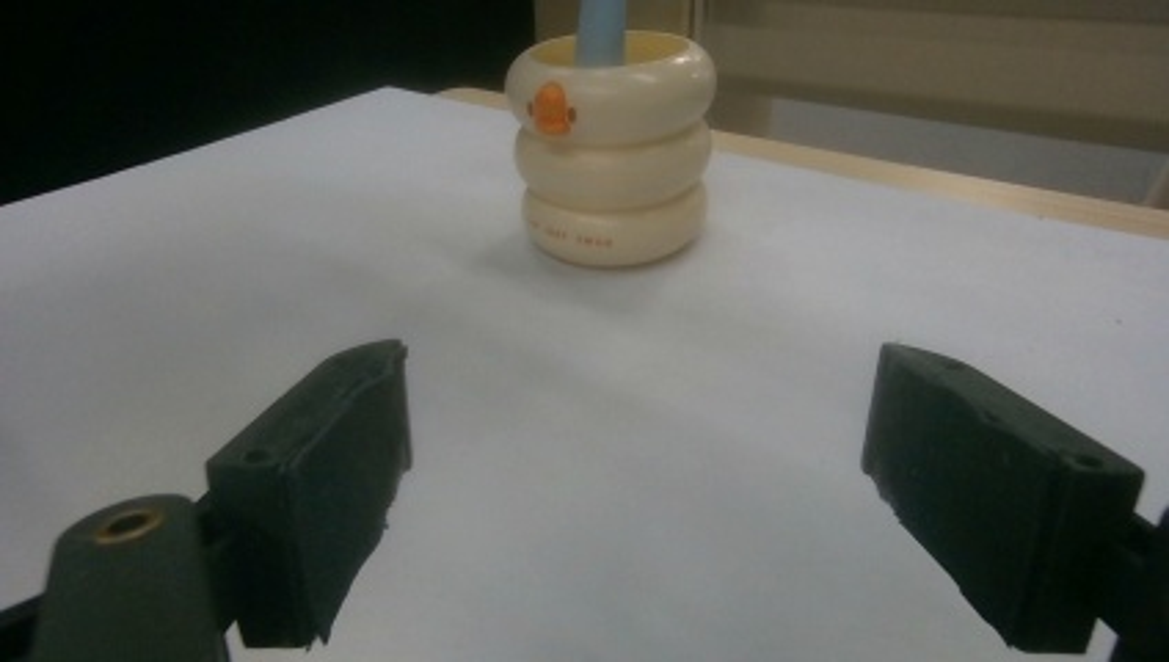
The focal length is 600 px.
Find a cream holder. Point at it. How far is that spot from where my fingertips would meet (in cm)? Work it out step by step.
Where the fingertips would meet: pixel (630, 365), depth ≈ 11.2 cm
Cream holder: pixel (616, 144), depth ≈ 27.8 cm
Ahead = object depth - fingertip depth = 27.8 - 11.2 = 16.6 cm
Right of the fingertips ≈ 0.6 cm
Down from the fingertips ≈ -9.3 cm
Straight-line distance = √(ahead² + right² + down²) = √(16.6² + 0.6² + (-9.3)²) = 19.0 cm
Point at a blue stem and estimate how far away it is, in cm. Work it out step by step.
Position in the image: (602, 31)
Edges: (576, 32), (623, 35)
Size in the image = √((623 - 576)² + (35 - 32)²) = 47 px
True size ≈ 2.2 cm
Distance = focal length × true size / size in the image = 600 × 2.2 / 47 = 28.1 cm
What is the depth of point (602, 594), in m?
0.176
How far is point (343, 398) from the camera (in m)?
0.077
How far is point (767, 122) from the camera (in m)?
1.694
